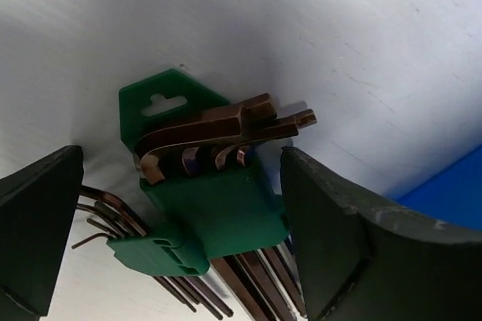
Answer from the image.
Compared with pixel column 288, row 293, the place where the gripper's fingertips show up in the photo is higher.
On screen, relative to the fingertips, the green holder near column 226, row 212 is lower.
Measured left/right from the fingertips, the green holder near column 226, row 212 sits 2 cm to the right.
